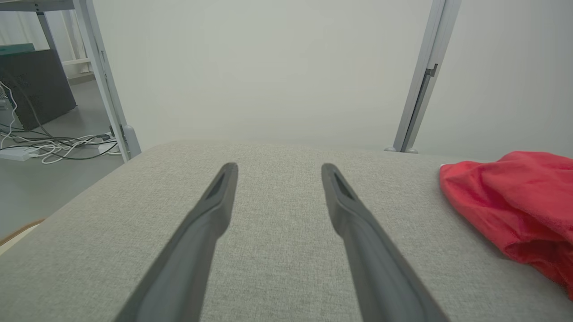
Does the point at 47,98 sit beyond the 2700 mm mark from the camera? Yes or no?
no
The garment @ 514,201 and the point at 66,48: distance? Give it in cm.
378.2 cm
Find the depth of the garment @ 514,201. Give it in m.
0.200 m
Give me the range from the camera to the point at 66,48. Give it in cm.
238.7 cm
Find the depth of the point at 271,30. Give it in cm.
60.2 cm
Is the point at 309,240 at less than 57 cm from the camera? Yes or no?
yes
